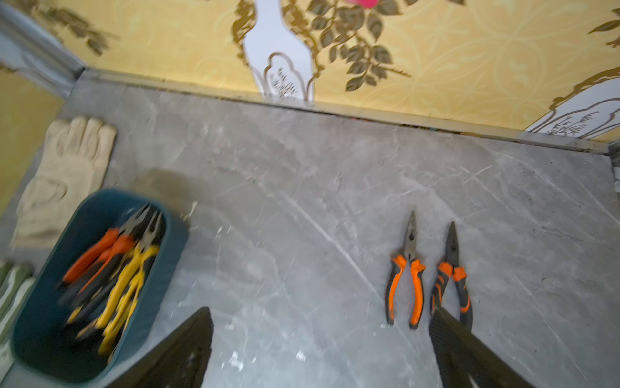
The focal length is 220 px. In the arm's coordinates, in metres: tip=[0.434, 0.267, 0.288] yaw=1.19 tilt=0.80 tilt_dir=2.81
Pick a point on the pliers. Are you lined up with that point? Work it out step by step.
Pliers: pixel (408, 257)
Spot straight below the gripper: (325, 287)
Offset right in the picture ≈ 0.135 m
Offset up in the picture ≈ 0.044 m
Picture right, in the arm's axes = (cos(yaw), sin(yaw)) = (cos(1.19), sin(1.19)) = (0.372, 0.928)
Picture up, in the arm's axes = (-sin(yaw), cos(yaw)) = (-0.928, 0.372)
Move = offset right · picture right + offset up · picture up = 0.135 · (0.372, 0.928) + 0.044 · (-0.928, 0.372) = (0.009, 0.142) m
Target = tip + move = (0.434, 0.267) + (0.009, 0.142) = (0.443, 0.409) m
Length of the move = √(0.009² + 0.142²) = 0.142 m
Lined up (within 0.02 m)? 0.142 ≥ 0.02, so no
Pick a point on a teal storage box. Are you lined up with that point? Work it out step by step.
Teal storage box: pixel (74, 365)
Spot straight below the gripper: (325, 287)
Offset right in the picture ≈ -0.354 m
Offset up in the picture ≈ -0.097 m
Picture right, in the arm's axes = (cos(yaw), sin(yaw)) = (cos(1.19), sin(1.19)) = (0.372, 0.928)
Picture up, in the arm's axes = (-sin(yaw), cos(yaw)) = (-0.928, 0.372)
Move = offset right · picture right + offset up · picture up = -0.354 · (0.372, 0.928) + (-0.097) · (-0.928, 0.372) = (-0.042, -0.365) m
Target = tip + move = (0.434, 0.267) + (-0.042, -0.365) = (0.392, -0.098) m
Length of the move = √((-0.042)² + (-0.365)²) = 0.367 m
Lined up (within 0.02 m)? 0.367 ≥ 0.02, so no
